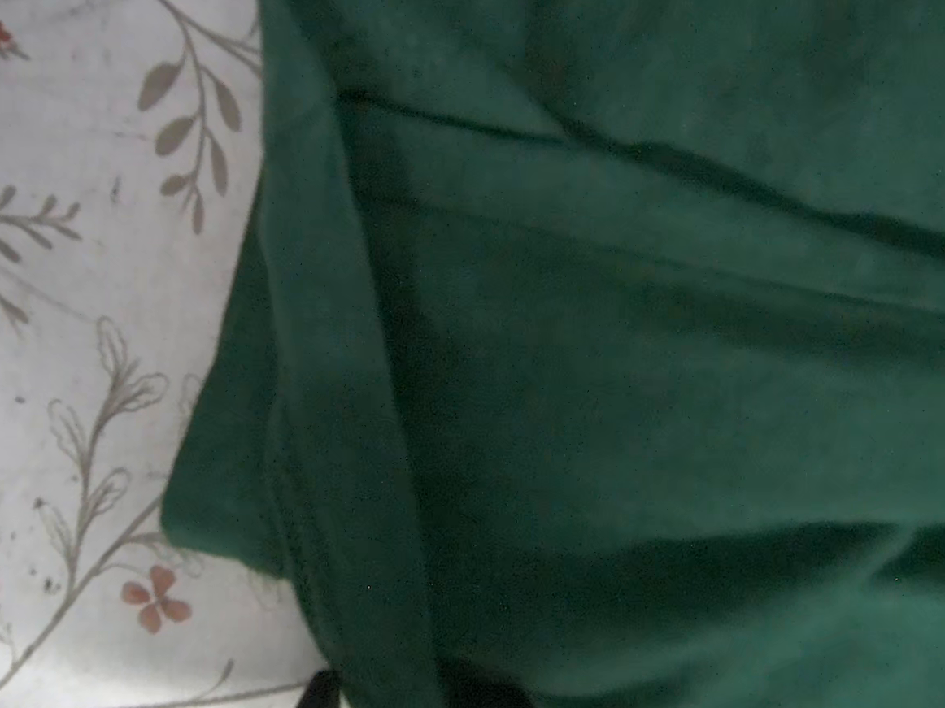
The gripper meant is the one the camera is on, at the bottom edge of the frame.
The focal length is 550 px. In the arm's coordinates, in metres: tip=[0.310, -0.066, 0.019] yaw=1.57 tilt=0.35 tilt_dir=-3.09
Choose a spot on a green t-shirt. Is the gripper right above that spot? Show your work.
Green t-shirt: pixel (692, 412)
Spot straight below the gripper: (403, 701)
Offset right in the picture ≈ 0.045 m
Offset up in the picture ≈ 0.049 m
Picture right, in the arm's axes = (cos(yaw), sin(yaw)) = (cos(1.57), sin(1.57)) = (0.001, 1.000)
Picture up, in the arm's axes = (-sin(yaw), cos(yaw)) = (-1.000, 0.001)
Move = offset right · picture right + offset up · picture up = 0.045 · (0.001, 1.000) + 0.049 · (-1.000, 0.001) = (-0.049, 0.045) m
Target = tip + move = (0.310, -0.066) + (-0.049, 0.045) = (0.261, -0.021) m
Length of the move = √((-0.049)² + 0.045²) = 0.067 m
Lined up (within 0.02 m)? 0.067 ≥ 0.02, so no
